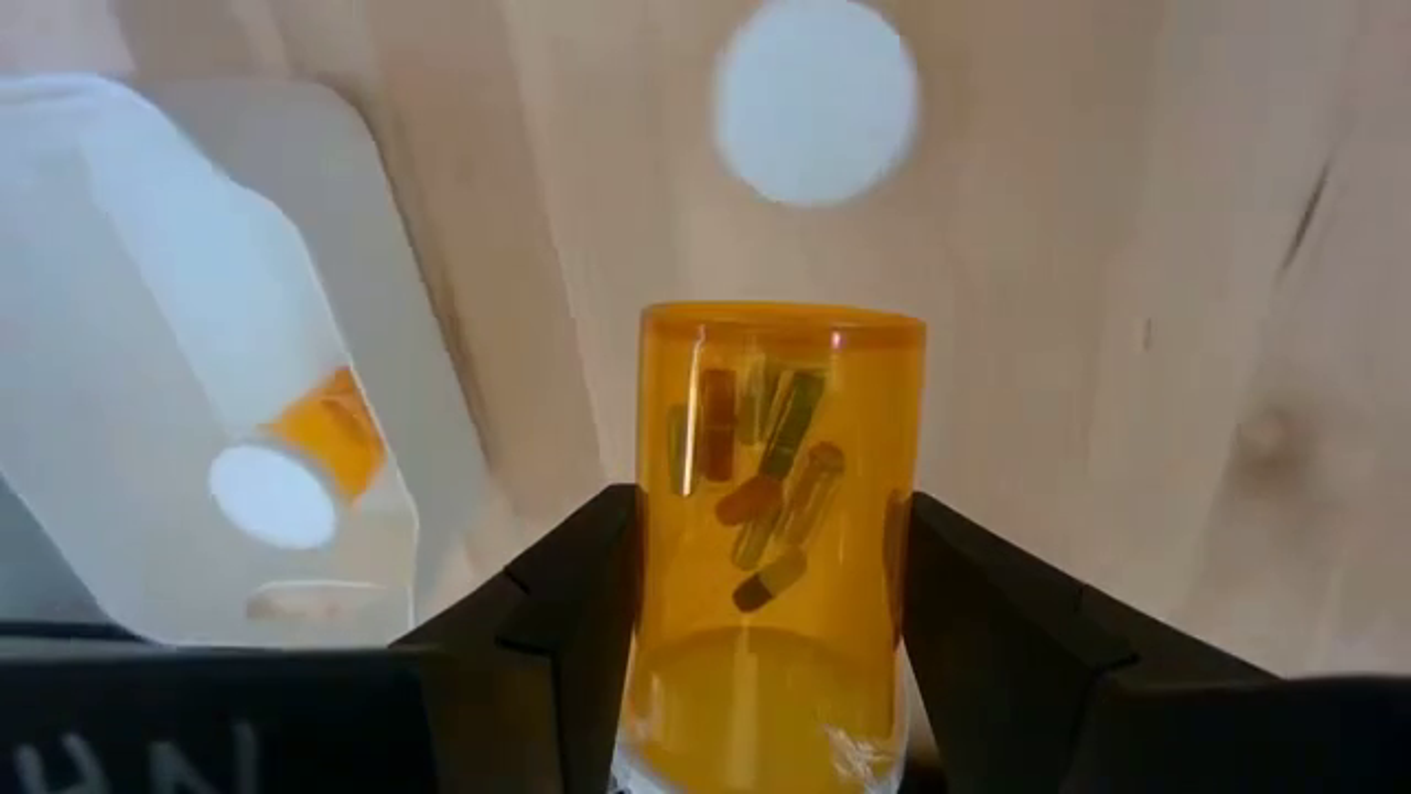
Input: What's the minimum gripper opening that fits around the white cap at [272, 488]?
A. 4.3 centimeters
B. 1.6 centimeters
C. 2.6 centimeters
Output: A. 4.3 centimeters
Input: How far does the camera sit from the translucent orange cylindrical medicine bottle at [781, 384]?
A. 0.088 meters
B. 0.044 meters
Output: A. 0.088 meters
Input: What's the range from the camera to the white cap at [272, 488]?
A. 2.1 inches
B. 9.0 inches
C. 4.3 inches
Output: B. 9.0 inches
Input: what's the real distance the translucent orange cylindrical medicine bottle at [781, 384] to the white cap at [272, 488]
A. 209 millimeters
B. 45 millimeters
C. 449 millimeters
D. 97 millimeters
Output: A. 209 millimeters
